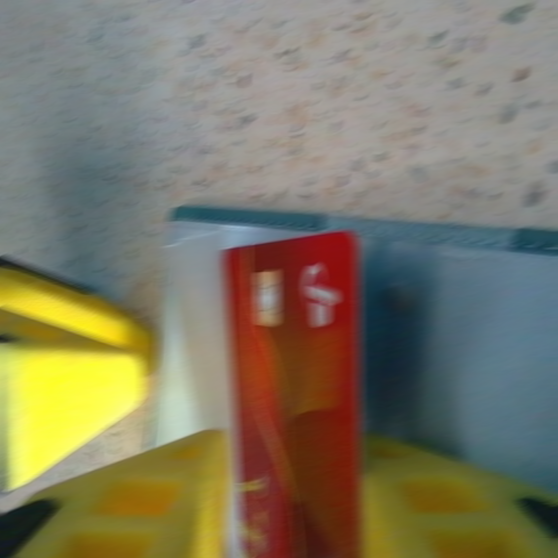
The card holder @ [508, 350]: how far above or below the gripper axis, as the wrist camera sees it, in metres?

up: 0.026 meters

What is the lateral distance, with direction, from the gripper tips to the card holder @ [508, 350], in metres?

right: 0.040 meters

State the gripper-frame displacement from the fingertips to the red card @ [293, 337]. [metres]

right: 0.002 meters; up: 0.026 meters; forward: 0.002 meters

